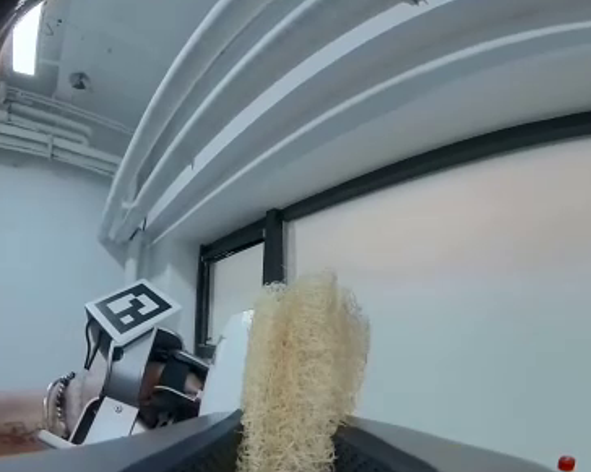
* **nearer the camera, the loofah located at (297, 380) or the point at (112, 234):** loofah located at (297, 380)
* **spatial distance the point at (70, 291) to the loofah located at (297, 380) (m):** 2.8
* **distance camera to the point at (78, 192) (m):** 2.1
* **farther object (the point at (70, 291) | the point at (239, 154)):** point at (70, 291)
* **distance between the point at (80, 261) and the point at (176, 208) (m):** 1.4
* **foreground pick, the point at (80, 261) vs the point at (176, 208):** point at (176, 208)
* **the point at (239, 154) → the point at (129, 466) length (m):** 1.3
